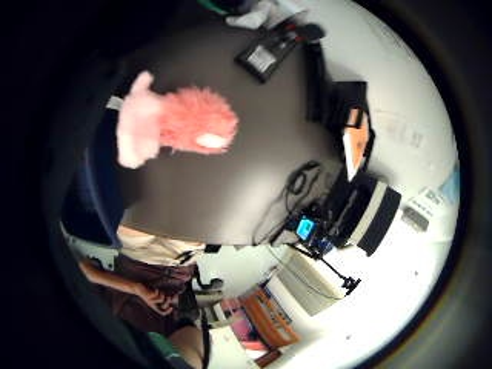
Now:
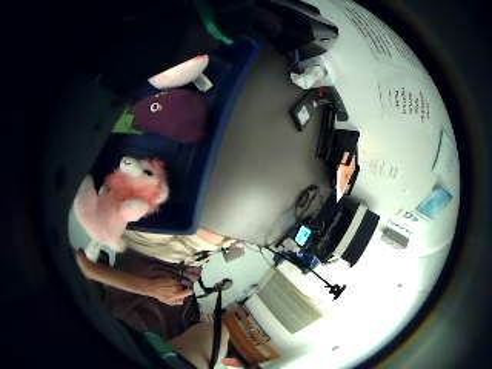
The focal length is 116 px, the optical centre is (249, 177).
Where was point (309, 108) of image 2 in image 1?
[275, 52]
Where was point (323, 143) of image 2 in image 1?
[316, 102]
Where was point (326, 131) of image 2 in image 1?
[318, 85]
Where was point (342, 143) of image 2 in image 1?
[344, 100]
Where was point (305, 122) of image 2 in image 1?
[267, 69]
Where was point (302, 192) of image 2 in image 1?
[294, 175]
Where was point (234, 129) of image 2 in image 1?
hidden
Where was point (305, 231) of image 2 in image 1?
[307, 223]
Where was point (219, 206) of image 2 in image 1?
[166, 212]
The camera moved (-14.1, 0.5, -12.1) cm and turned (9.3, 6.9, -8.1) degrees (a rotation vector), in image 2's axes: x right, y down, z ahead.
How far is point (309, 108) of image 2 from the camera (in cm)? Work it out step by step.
In image 1: (275, 52)
Lens distortion: too large to triangulate
Estimated depth ~ 34.1 cm
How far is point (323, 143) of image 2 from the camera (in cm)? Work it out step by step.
In image 1: (316, 102)
Lens distortion: too large to triangulate
Estimated depth ~ 44.8 cm
